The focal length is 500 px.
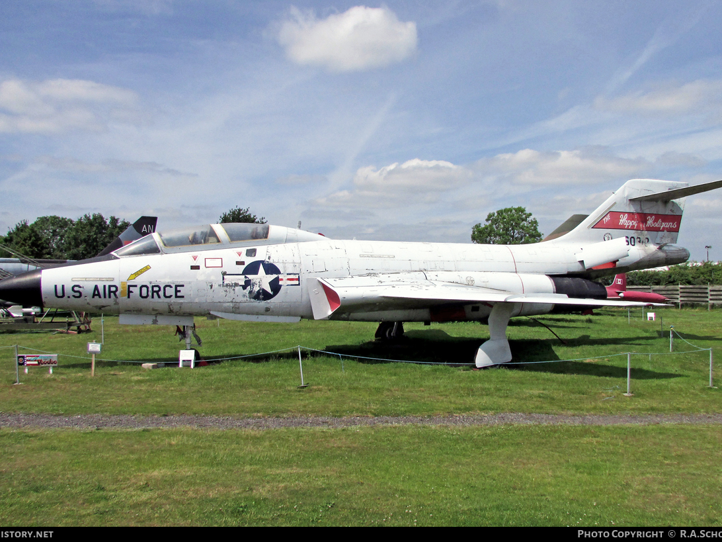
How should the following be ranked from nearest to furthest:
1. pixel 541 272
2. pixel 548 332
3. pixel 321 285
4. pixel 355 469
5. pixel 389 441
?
pixel 355 469 → pixel 389 441 → pixel 321 285 → pixel 541 272 → pixel 548 332

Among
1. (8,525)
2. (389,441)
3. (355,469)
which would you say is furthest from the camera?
(389,441)

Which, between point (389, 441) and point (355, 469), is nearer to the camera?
point (355, 469)

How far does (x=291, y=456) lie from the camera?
19.0ft

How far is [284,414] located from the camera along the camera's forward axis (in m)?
7.71

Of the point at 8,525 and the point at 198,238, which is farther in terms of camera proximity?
the point at 198,238

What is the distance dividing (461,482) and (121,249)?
9.58 metres

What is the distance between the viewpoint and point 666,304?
1238 centimetres

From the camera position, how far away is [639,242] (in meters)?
15.7

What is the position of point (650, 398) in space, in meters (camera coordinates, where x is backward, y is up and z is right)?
(-8.83, -2.27, 5.18)

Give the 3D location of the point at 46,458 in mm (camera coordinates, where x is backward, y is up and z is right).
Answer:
(-5662, -2107, -3537)

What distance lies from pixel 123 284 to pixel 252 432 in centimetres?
585

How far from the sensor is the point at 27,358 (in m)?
10.3

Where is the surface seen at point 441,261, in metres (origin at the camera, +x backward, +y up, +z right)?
(-13.13, 0.24, 2.12)

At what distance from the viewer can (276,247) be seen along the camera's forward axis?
40.0ft

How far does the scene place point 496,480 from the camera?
5043 millimetres

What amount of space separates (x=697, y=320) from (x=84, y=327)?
27.7 m

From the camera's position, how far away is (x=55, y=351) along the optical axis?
14979 mm

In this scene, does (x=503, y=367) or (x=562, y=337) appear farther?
(x=562, y=337)

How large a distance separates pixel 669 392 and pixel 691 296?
101ft

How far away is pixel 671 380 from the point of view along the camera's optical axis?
10149mm

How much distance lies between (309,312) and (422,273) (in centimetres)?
304

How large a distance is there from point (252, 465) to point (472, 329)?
50.6 feet
